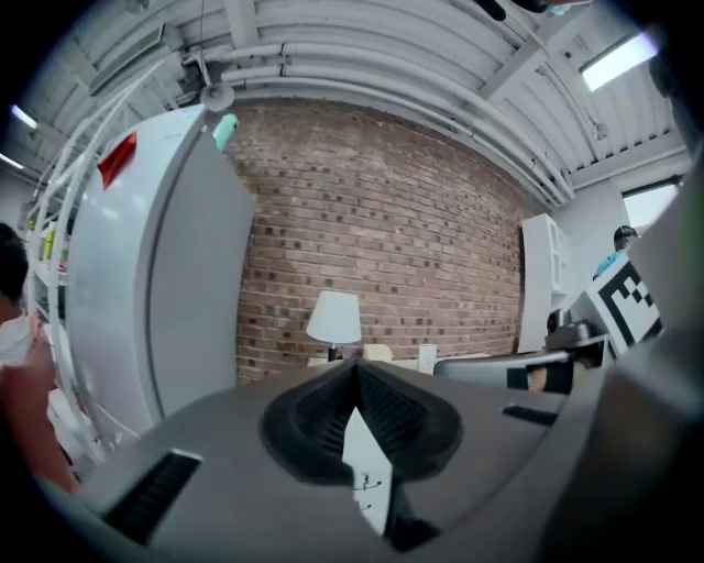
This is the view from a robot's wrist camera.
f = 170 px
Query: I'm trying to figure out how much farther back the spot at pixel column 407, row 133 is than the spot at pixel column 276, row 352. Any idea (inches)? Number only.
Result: 9.4
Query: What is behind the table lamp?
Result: A brick wall
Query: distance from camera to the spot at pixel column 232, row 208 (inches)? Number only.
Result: 20.2
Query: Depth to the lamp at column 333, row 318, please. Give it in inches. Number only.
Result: 21.9
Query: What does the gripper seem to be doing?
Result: Holding a white, flat item
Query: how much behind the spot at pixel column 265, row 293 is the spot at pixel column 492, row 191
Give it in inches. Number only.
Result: 16.6
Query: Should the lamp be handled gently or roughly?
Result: Gently
